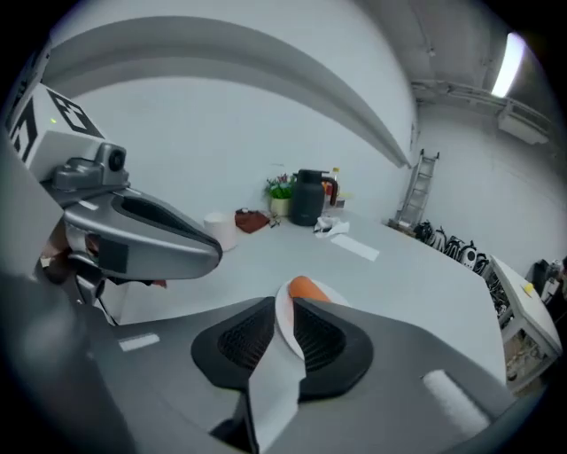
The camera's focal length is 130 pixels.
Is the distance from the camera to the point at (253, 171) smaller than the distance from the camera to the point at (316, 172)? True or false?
False
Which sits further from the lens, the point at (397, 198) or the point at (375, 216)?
The point at (397, 198)
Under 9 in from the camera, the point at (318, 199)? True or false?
False
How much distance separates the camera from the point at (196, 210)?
About 19.2 in
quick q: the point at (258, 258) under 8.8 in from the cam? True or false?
False
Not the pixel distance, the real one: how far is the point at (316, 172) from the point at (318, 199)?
About 4.0 in
